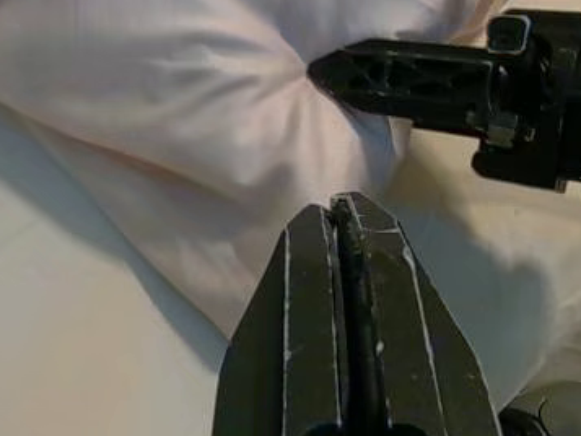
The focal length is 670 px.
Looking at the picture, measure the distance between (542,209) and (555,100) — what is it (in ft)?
0.401

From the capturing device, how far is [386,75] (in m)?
0.224

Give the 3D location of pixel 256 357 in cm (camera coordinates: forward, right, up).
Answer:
(7.5, -0.4, -1.5)

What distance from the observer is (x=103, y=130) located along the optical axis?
258 millimetres

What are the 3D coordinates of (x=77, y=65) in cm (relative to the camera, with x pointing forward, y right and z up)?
(25.1, -8.3, 5.9)

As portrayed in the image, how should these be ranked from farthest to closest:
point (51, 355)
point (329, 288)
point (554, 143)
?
point (51, 355) > point (554, 143) > point (329, 288)

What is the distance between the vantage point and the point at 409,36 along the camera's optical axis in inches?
9.38

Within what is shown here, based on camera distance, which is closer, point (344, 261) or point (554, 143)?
point (344, 261)

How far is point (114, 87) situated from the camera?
244 millimetres

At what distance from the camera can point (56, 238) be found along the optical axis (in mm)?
288

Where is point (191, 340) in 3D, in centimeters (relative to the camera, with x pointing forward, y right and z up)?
(26.3, -3.9, -4.7)

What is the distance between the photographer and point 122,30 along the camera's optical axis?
237 millimetres

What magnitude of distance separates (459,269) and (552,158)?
93 millimetres

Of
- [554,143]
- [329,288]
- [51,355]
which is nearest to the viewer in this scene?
[329,288]

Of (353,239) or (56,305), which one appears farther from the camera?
(56,305)

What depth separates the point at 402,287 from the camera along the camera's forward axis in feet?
0.258

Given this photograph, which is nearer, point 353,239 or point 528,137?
point 353,239

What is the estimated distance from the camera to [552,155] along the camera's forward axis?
21.2 centimetres

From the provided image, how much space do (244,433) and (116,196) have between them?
0.224 m

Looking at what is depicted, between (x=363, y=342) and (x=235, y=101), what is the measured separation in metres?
0.160

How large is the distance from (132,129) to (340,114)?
79 millimetres

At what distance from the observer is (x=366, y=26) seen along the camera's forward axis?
230 mm

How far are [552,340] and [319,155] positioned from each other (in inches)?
6.47
